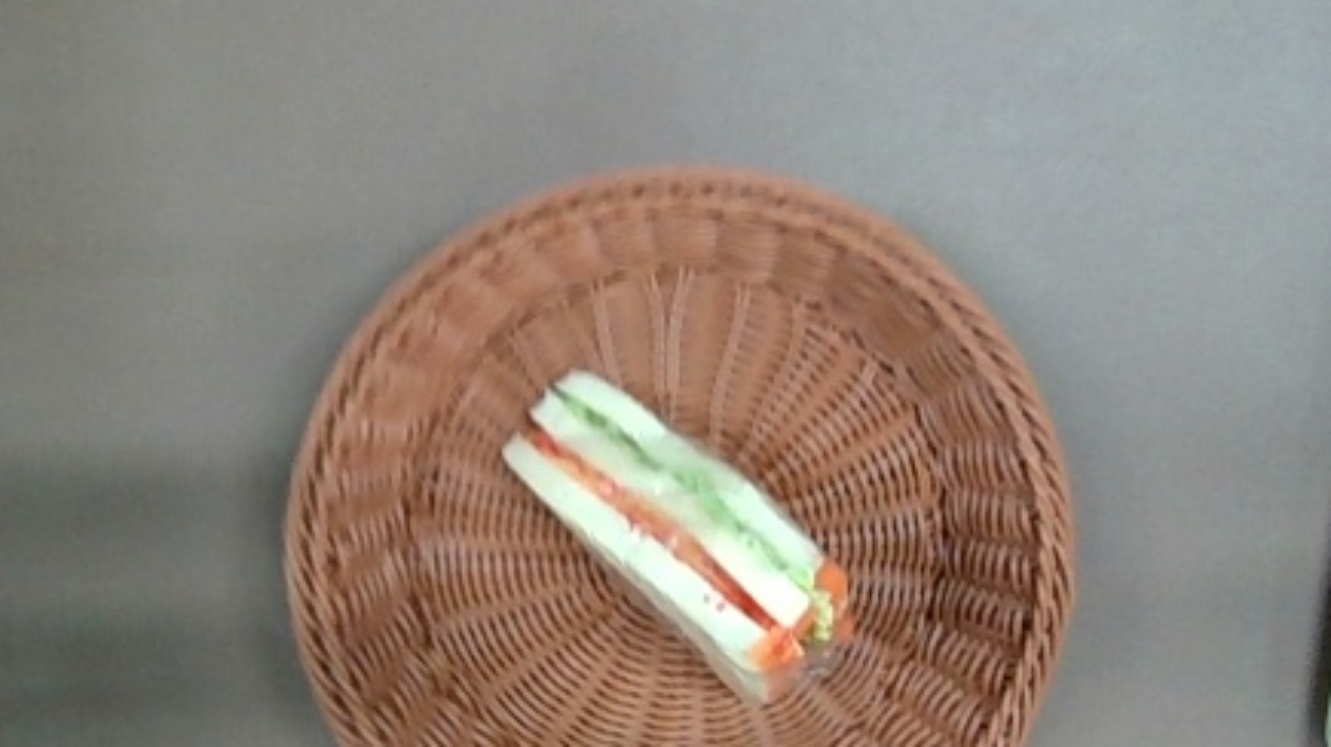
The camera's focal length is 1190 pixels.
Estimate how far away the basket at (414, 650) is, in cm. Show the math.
Actual size ≈ 29.2 cm
Edges: (325, 718), (1029, 381)
Size in pixels = √((1029 - 325)² + (718 - 381)²) = 781 px
Distance = focal length × actual size / size in pixels = 1190 × 29.2 / 781 = 44.5 cm
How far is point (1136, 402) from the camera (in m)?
0.488
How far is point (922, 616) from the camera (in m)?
0.488
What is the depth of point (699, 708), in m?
0.490
